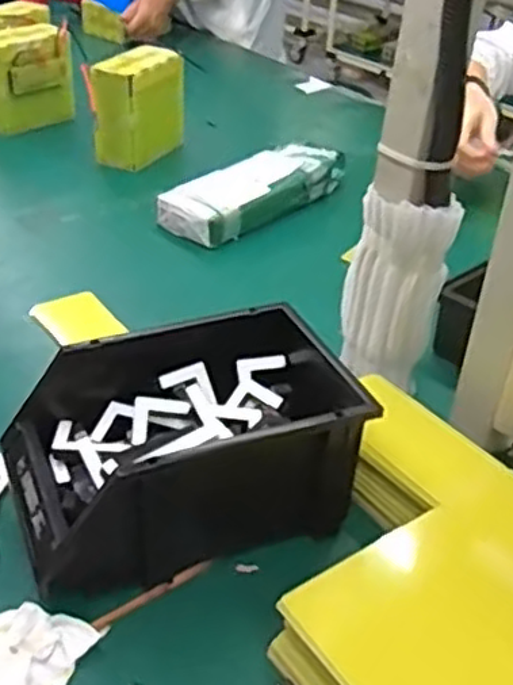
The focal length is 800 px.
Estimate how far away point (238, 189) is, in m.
1.057
